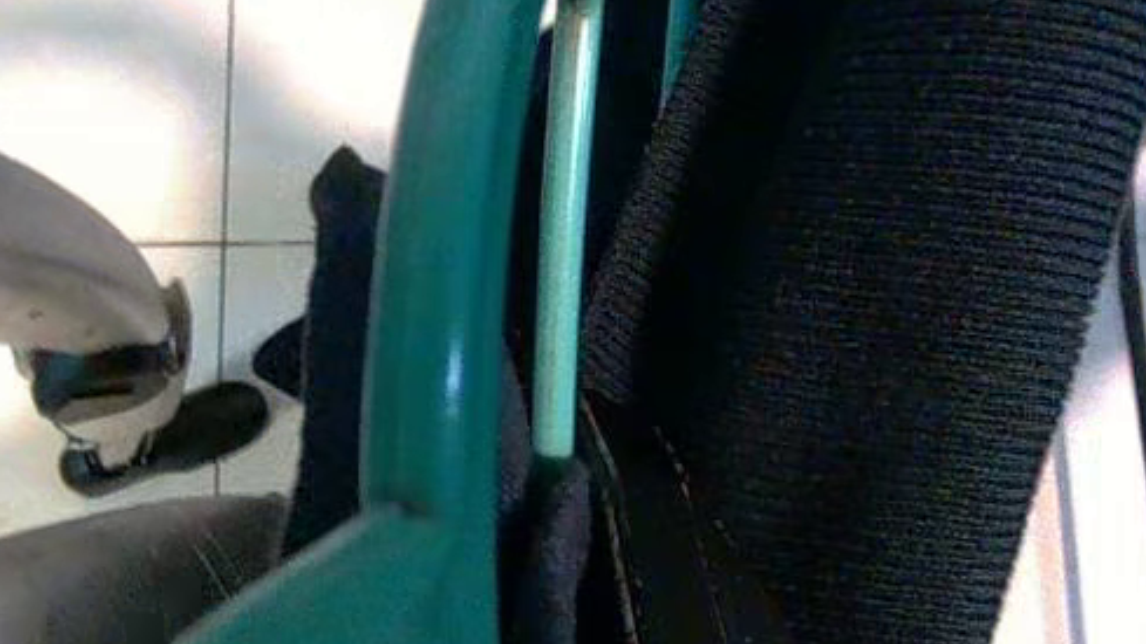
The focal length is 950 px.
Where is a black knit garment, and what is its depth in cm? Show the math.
Position in the image: (851, 268)
Opposite edges: (634, 186), (1080, 323)
Span in the image = sqrt((1080 - 634)^2 + (323 - 186)^2) = 467 px
Real span: about 4.4 cm
Distance = focal length * real span / span in the image = 950 * 4.4 / 467 = 9.0 cm
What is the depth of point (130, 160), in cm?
88.6
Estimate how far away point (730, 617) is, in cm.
7.5
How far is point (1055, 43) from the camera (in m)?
0.087
